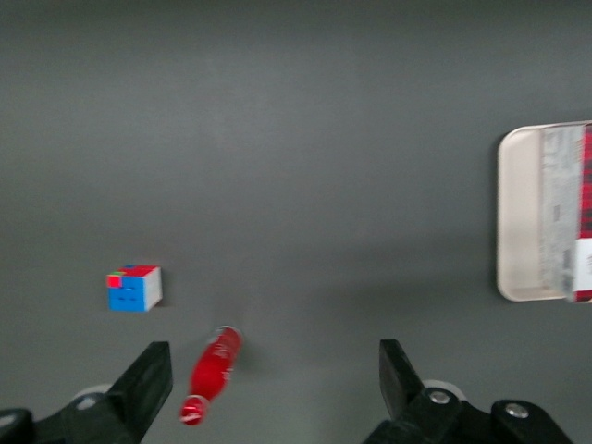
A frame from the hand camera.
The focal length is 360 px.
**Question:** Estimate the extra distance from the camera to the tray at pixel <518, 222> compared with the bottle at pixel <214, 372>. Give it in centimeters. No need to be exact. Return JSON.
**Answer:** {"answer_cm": 8}

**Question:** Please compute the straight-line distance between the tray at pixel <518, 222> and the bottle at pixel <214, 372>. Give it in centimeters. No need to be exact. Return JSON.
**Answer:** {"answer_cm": 50}

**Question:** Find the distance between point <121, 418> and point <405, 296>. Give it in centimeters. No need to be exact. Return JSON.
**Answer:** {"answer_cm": 52}

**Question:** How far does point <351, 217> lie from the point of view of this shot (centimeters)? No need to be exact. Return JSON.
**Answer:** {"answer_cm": 56}

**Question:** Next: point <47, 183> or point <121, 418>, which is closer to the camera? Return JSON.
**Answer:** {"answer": "point <121, 418>"}

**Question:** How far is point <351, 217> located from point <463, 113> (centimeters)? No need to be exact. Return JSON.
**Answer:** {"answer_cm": 22}

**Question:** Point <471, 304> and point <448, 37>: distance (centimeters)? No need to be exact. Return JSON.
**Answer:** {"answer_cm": 41}

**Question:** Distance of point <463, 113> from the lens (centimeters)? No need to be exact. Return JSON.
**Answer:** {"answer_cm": 52}

